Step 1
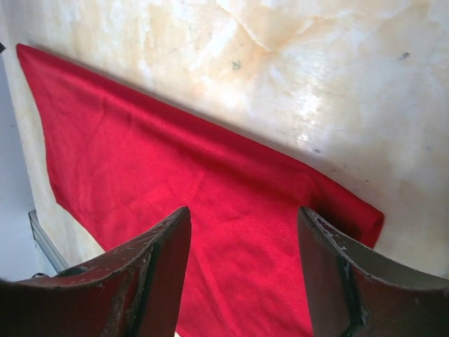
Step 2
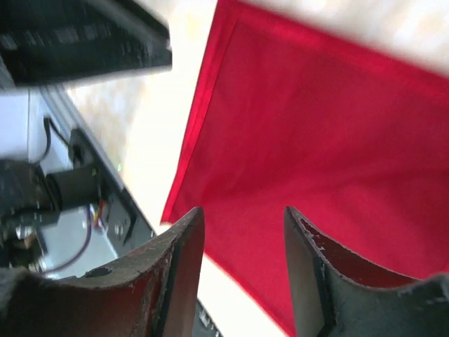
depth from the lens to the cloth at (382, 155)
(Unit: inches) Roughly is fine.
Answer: 7
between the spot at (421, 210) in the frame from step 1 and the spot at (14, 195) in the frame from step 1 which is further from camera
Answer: spot at (14, 195) in the frame from step 1
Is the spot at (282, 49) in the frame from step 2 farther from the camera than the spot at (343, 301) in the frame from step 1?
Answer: Yep.
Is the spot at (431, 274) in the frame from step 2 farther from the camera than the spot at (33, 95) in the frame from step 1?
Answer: Nope.
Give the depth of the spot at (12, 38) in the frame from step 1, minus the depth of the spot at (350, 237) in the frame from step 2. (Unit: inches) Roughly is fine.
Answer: 11
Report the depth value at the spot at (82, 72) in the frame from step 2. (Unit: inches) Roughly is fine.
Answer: 7
